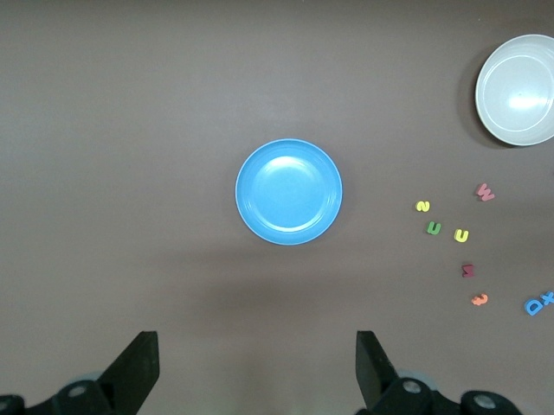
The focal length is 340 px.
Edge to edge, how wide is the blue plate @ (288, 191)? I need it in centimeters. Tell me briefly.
The blue plate @ (288, 191): about 19.7 cm.

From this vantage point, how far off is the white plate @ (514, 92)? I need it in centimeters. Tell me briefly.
The white plate @ (514, 92) sits about 62.7 cm away.

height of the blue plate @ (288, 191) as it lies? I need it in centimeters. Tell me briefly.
I'd say 1.9 cm.

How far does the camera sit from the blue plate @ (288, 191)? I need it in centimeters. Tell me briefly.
About 64.2 cm from the camera.

